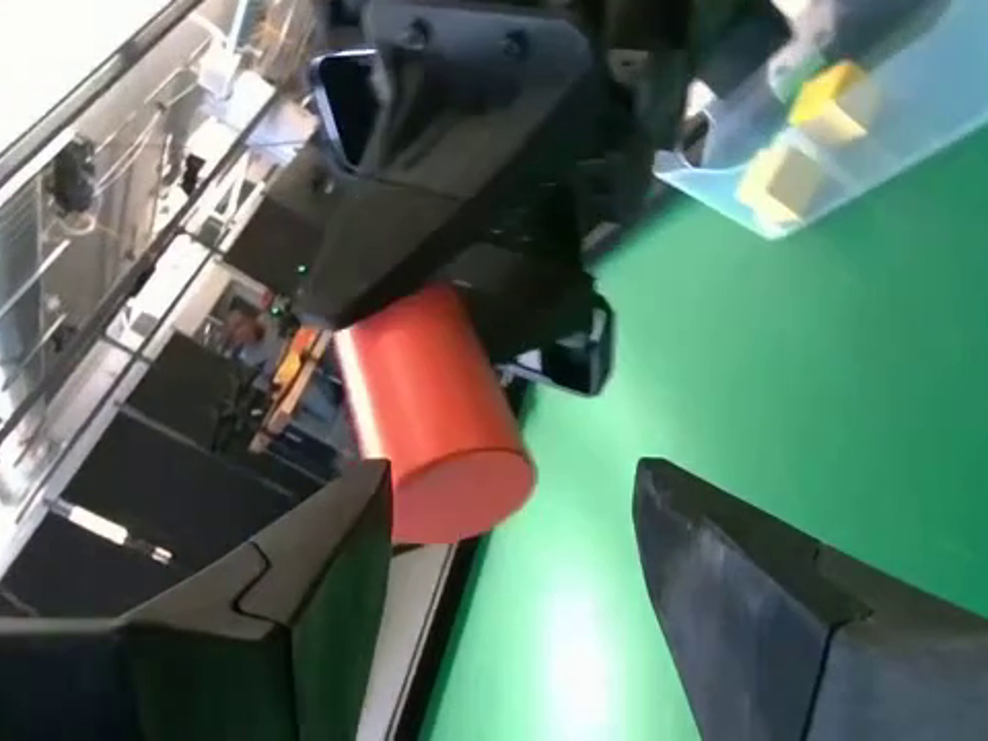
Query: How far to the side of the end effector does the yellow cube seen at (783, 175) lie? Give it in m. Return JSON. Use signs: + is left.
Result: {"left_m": -0.158}
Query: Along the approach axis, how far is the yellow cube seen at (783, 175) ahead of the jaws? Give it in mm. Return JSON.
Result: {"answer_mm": 269}
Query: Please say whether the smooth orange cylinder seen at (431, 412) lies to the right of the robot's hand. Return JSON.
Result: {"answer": false}
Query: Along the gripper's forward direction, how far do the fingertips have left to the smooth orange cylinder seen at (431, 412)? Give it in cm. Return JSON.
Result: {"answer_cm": 1.8}
